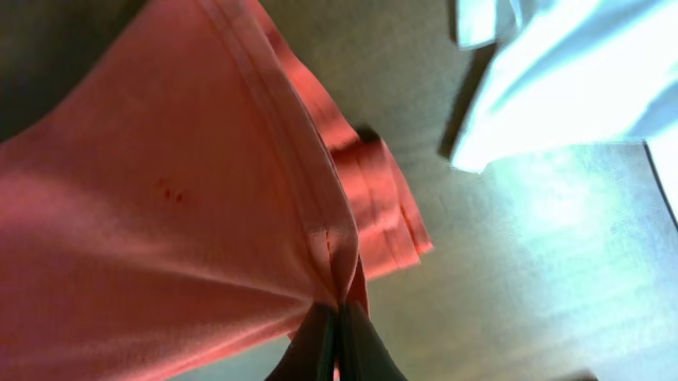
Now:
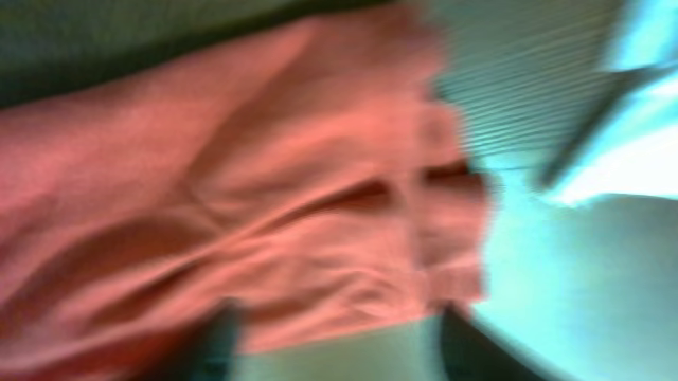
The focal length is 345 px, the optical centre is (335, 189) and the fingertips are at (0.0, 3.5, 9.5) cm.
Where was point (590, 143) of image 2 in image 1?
[470, 113]
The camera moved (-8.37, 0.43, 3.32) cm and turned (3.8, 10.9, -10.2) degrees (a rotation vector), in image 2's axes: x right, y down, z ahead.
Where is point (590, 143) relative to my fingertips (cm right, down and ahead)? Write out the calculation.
Same point in image 1: (470, 113)
Lens distortion: small
Without the rotation = (470, 113) rotated by (-3.8, -10.9, 10.2) degrees = (407, 158)
Disparity in x = 407 − 590 = -183 px
Pixels from centre = 407 − 335 = 72 px
Depth = (focal length × move right − pixels from centre × move ahead) ÷ disparity = (345 × (-8.37) − 72 × 3.32) ÷ (-183) = (-2887.65 − 239.04) ÷ (-183) = -3126.69 ÷ (-183) = 17.1 cm
Right of the camera ≈ 12.8 cm
Down from the camera ≈ -2.3 cm
Offset = (right, down, depth) − fingertips = (12.8, -2.3, 17.1) − (0.0, 3.5, 9.5) = (12.8, -5.8, 7.6) cm
Is that point where the fingertips would close? no
